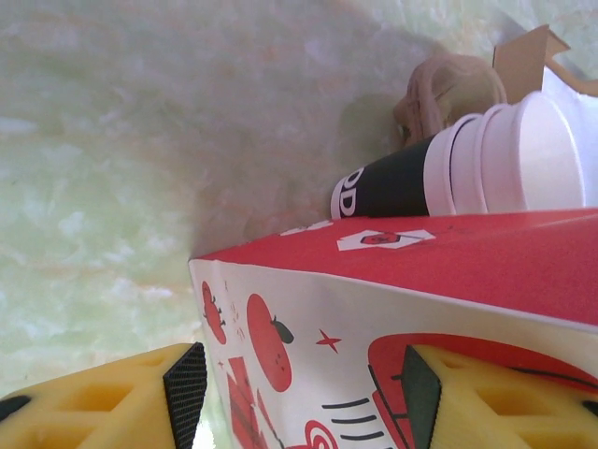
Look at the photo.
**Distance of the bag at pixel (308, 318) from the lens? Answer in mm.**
around 129 mm

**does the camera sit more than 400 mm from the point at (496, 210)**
no

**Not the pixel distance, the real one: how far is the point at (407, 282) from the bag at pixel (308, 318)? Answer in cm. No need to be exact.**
around 4 cm

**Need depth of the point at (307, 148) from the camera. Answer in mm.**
around 289 mm

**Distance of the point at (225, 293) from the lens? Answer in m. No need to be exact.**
around 0.19 m

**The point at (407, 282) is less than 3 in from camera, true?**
no

